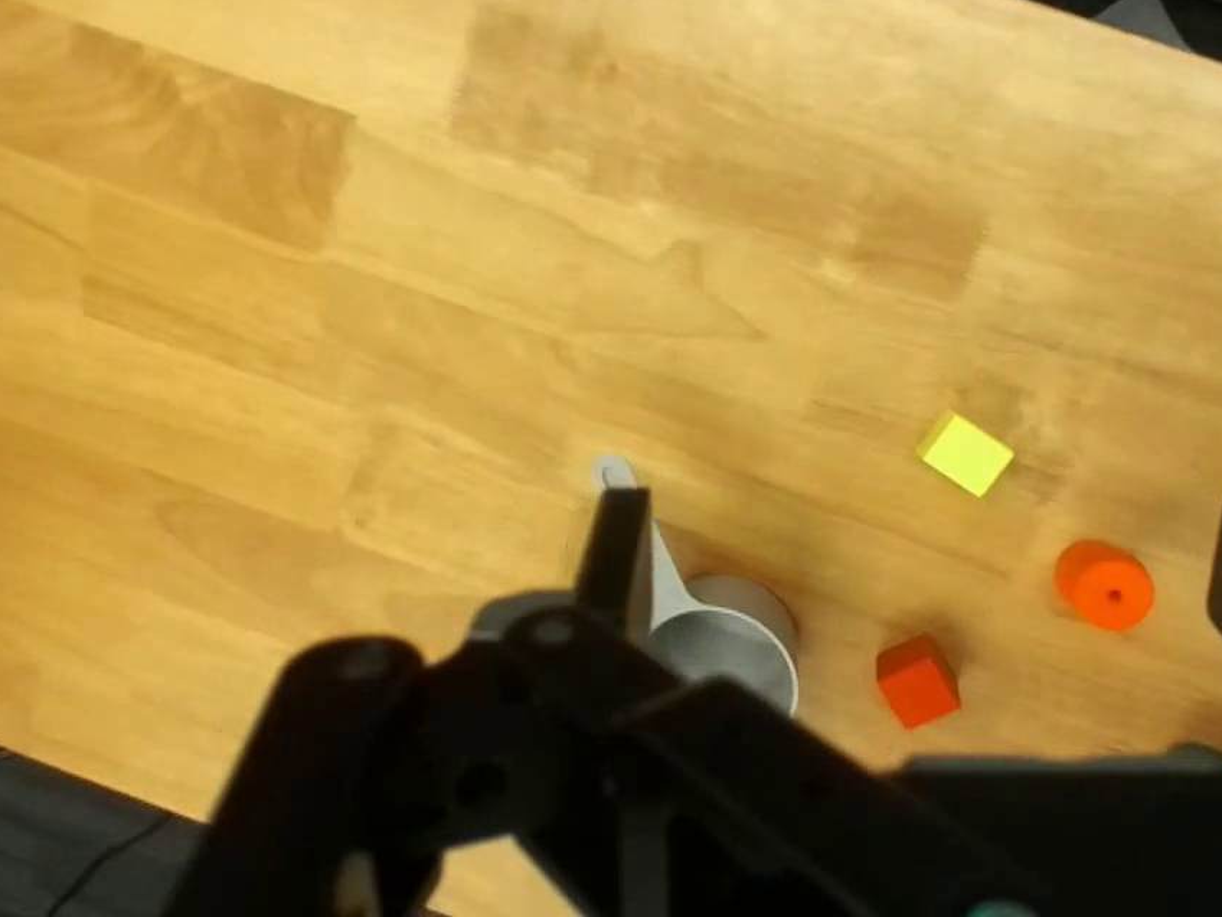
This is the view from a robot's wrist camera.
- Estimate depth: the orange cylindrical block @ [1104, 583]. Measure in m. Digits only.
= 0.498
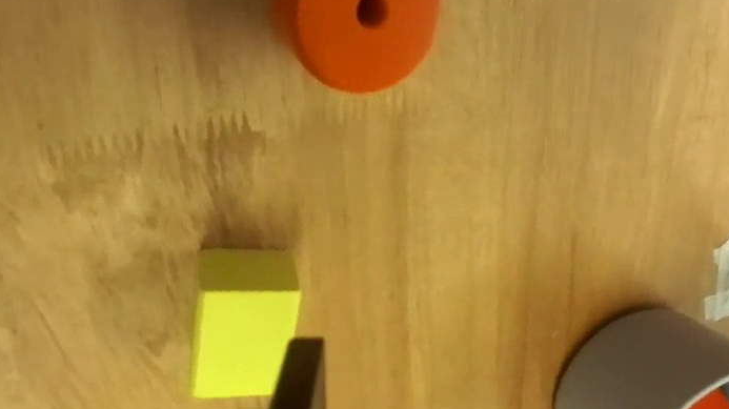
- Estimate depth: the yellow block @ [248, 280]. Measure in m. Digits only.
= 0.214
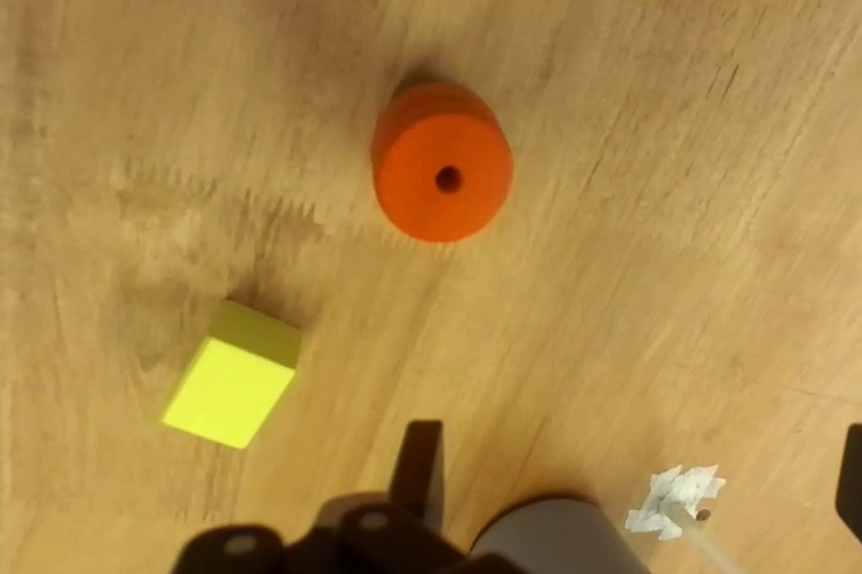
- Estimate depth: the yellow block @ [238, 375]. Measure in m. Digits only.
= 0.223
